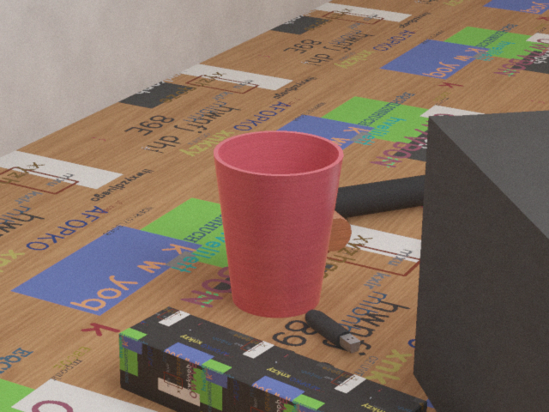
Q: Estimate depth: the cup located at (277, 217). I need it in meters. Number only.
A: 0.89
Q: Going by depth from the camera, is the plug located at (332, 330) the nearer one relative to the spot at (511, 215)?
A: No
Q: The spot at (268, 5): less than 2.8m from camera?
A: Yes
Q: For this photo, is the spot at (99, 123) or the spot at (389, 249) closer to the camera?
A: spot at (389, 249)
